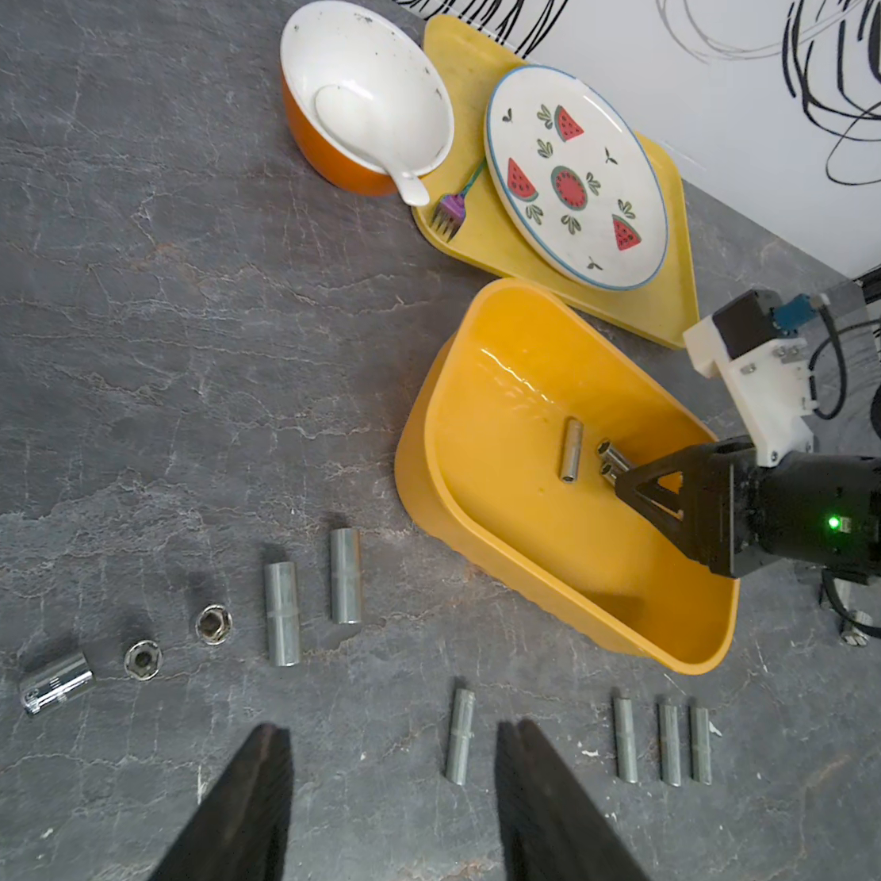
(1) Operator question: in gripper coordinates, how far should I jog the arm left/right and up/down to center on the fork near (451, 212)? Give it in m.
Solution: right 0.045; up 0.052
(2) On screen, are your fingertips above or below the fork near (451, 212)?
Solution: Below.
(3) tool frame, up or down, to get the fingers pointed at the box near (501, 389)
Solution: down
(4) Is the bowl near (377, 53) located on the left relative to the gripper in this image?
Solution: Yes.
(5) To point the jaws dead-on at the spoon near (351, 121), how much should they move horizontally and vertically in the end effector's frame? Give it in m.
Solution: left 0.028; up 0.108
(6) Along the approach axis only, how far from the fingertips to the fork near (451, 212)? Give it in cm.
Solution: 36.7
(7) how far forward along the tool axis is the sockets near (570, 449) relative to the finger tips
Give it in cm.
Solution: 28.3
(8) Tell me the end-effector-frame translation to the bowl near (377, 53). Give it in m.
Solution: left 0.010; up 0.145; forward 0.369
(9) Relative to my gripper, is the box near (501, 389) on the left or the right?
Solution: right
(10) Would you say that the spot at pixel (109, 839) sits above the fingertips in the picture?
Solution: No.
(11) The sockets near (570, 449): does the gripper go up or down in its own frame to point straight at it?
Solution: down
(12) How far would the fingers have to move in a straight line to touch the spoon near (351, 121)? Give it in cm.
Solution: 38.1
